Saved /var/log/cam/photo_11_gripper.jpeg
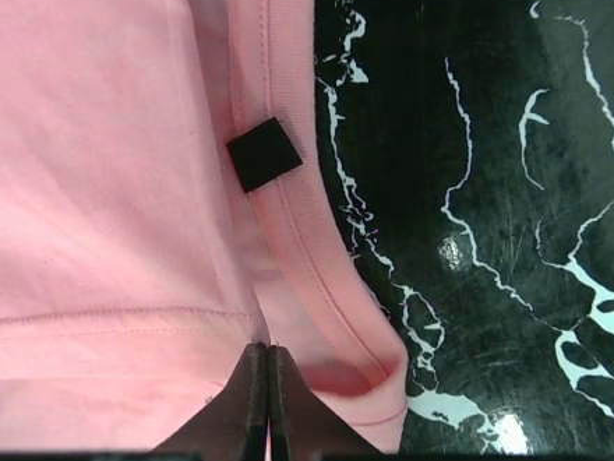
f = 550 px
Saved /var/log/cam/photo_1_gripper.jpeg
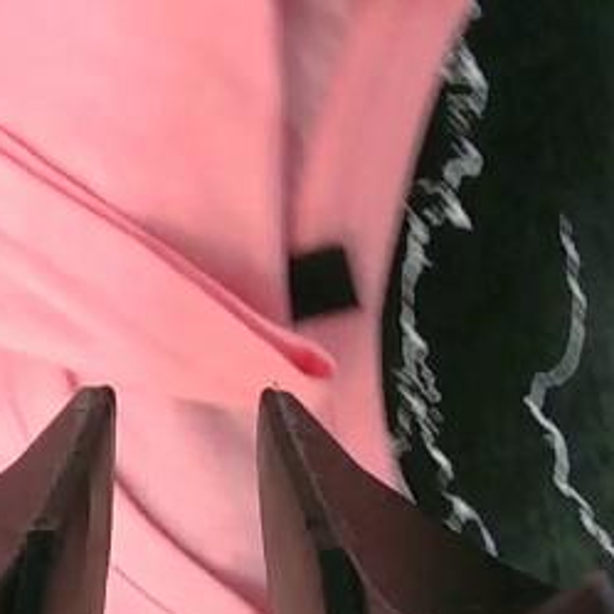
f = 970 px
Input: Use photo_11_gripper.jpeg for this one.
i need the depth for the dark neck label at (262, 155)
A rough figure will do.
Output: Roughly 6 inches from the viewpoint.
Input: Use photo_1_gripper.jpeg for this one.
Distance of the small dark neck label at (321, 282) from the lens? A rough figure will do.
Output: 8 inches, roughly.
